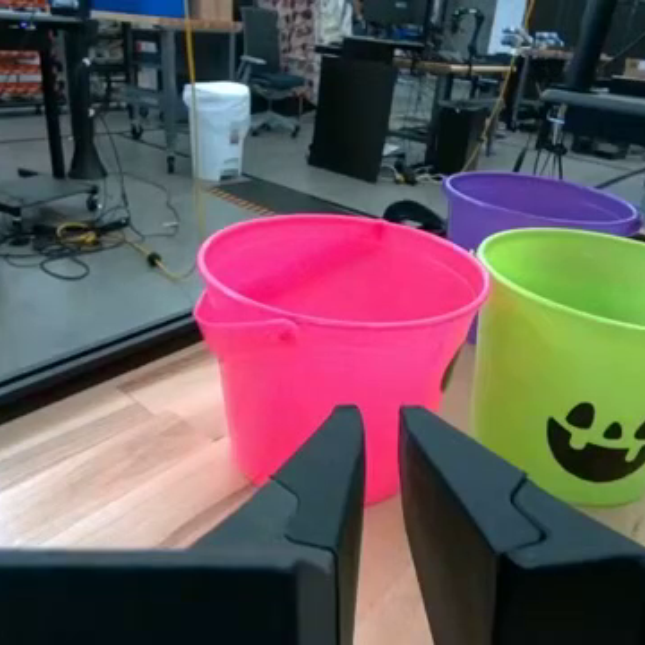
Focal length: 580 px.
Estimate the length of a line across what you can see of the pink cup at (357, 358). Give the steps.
Physical size ≈ 11.6 cm
Opposite edges: (200, 331), (447, 374)
Size in the image = √((447 - 200)² + (374 - 331)²) = 251 px
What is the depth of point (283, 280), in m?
0.36
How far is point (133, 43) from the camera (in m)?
4.45
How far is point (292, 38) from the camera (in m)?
5.18
